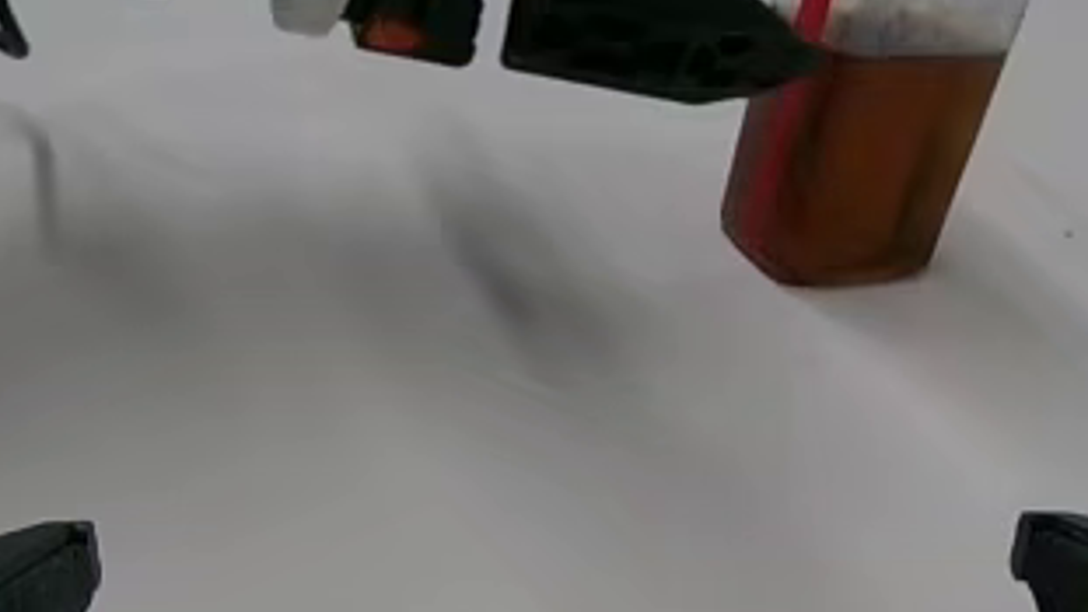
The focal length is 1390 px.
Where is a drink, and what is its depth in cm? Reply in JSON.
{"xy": [848, 155], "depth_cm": 36.6}
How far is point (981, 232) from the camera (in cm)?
42.5
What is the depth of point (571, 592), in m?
0.275
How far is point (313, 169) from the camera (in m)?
0.407
